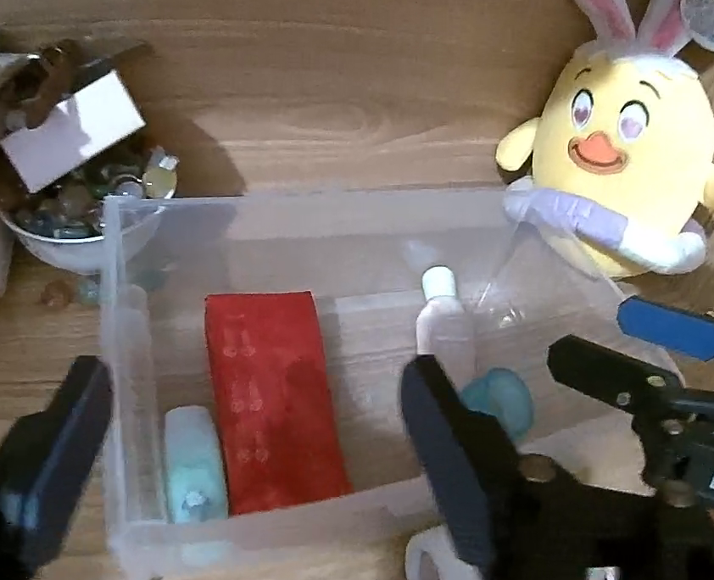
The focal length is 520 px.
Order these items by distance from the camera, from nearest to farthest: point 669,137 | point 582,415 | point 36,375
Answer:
point 36,375 → point 582,415 → point 669,137

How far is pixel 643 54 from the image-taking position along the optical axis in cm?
31.4

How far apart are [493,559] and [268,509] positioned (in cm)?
15.6

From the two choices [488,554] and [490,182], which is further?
[490,182]

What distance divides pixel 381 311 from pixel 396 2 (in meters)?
0.207

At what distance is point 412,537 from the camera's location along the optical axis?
22.3cm

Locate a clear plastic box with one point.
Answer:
(301,205)

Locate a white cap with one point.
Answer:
(439, 284)

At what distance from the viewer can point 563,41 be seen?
15.14 inches

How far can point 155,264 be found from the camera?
10.02 inches

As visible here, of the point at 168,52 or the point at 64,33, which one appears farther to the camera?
the point at 168,52

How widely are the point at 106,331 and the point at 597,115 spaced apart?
0.340 m

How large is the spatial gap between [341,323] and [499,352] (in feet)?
0.337

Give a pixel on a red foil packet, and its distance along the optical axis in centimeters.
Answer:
[276,404], 23.6 centimeters

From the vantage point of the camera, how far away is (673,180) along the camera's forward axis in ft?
1.030

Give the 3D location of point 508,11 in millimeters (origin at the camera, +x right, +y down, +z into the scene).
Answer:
(126, -207, 349)

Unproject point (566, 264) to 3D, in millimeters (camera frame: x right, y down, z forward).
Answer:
(129, -13, 301)

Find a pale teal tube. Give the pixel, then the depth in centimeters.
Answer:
[192,472], 20.3 centimeters

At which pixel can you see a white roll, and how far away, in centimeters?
(445, 574), 18.0 centimeters

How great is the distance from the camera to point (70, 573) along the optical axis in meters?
0.169

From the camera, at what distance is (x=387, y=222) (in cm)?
29.0

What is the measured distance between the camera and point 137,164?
273mm

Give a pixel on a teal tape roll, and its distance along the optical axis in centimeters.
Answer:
(500,396), 26.1 centimeters
